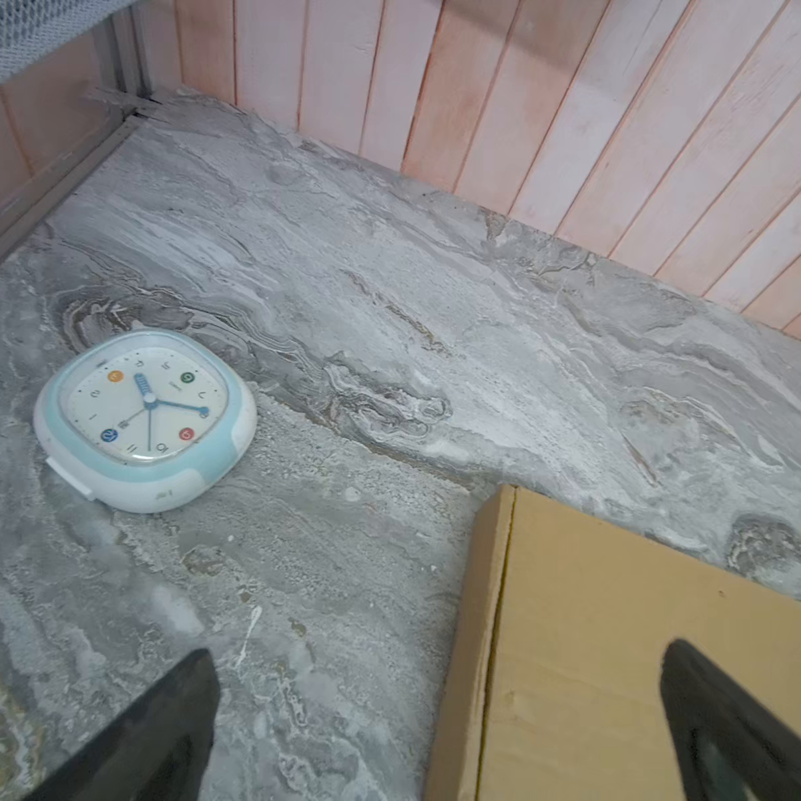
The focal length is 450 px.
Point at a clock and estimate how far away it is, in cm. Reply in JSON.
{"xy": [146, 410], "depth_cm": 25.0}
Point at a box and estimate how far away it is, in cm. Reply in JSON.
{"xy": [578, 602], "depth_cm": 26.0}
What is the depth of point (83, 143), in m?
0.434
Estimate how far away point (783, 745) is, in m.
0.065
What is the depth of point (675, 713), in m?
0.088
